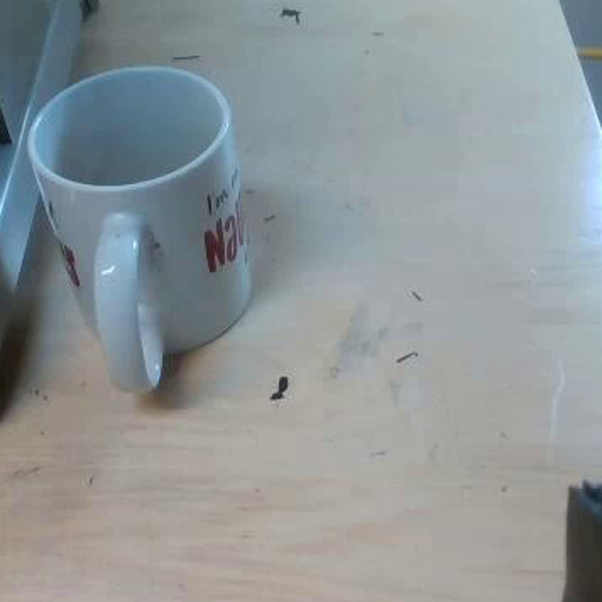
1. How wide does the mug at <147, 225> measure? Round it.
0.08 metres
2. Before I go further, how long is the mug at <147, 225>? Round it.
0.12 metres
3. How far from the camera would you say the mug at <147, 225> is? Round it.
0.40 metres
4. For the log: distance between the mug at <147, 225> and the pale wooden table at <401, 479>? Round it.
0.14 metres
